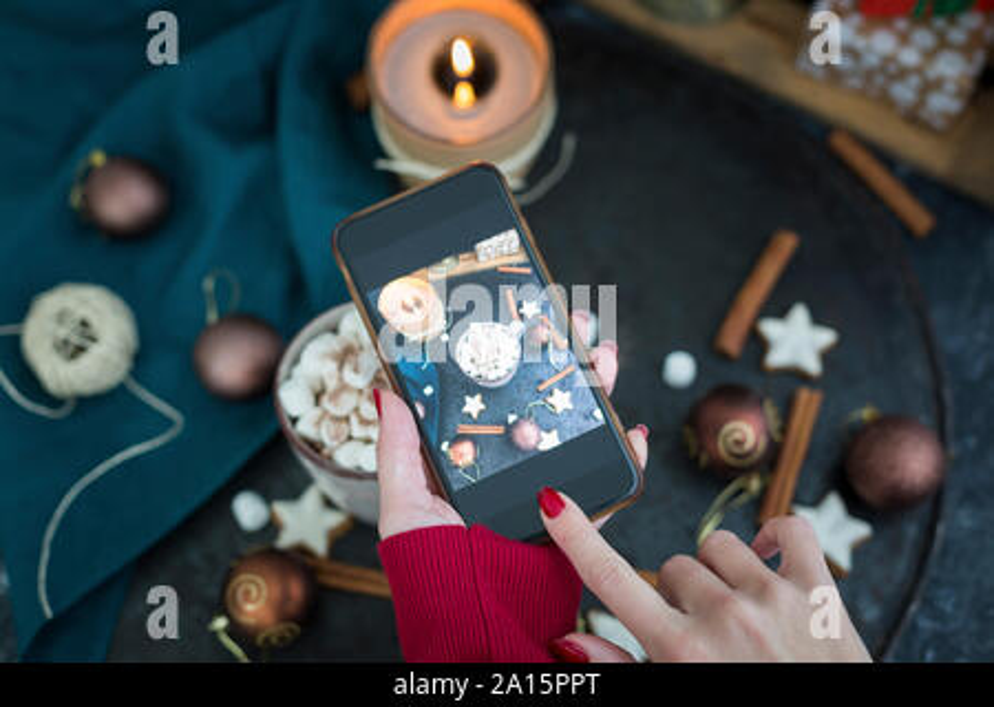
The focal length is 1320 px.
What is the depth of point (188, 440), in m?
0.695
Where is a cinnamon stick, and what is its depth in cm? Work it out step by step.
Location: (791, 454)
Edge pixels: (767, 520), (811, 389)
Apparent span = √((811 − 767)² + (520 − 389)²) = 138 px
Actual span ≈ 7.1 cm
Distance = focal length × actual span ÷ apparent span = 1320 × 7.1 ÷ 138 = 67.9 cm
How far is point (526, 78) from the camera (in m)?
0.690
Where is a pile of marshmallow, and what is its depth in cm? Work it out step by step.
Location: (336, 394)
Edge pixels: (339, 465), (343, 317)
Apparent span = √((343 − 339)² + (465 − 317)²) = 148 px
Actual span ≈ 7.1 cm
Distance = focal length × actual span ÷ apparent span = 1320 × 7.1 ÷ 148 = 63.3 cm
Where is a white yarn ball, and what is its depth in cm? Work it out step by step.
Location: (78, 339)
Edge pixels: (27, 314), (129, 365)
Apparent span = √((129 − 27)² + (365 − 314)²) = 114 px
Actual span ≈ 5.8 cm
Distance = focal length × actual span ÷ apparent span = 1320 × 5.8 ÷ 114 = 67.2 cm
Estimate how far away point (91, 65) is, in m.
0.758
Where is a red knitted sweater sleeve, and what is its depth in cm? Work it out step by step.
Location: (478, 595)
Edge pixels: (389, 582), (577, 608)
Apparent span = √((577 − 389)² + (608 − 582)²) = 190 px
Actual span ≈ 8.2 cm
Distance = focal length × actual span ÷ apparent span = 1320 × 8.2 ÷ 190 = 57.0 cm
